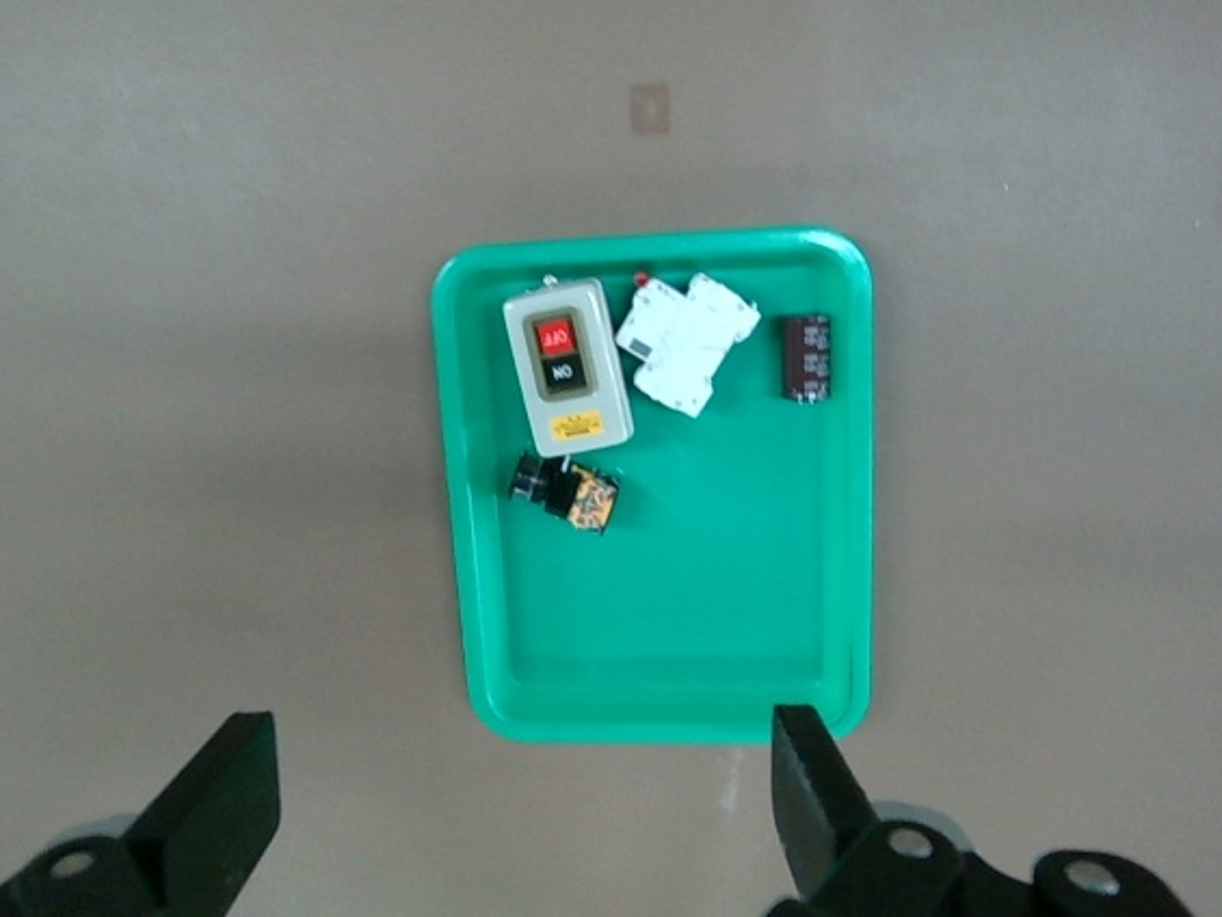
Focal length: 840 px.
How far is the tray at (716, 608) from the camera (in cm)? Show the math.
Actual span ≈ 32.8 cm
Opposite edges: (648, 237), (678, 740)
Span in the image = sqrt((678 - 648)^2 + (740 - 237)^2) = 504 px
Distance = focal length * actual span / span in the image = 840 * 32.8 / 504 = 54.7 cm
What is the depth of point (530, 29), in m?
0.500
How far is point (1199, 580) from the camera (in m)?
0.518
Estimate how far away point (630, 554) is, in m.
0.559
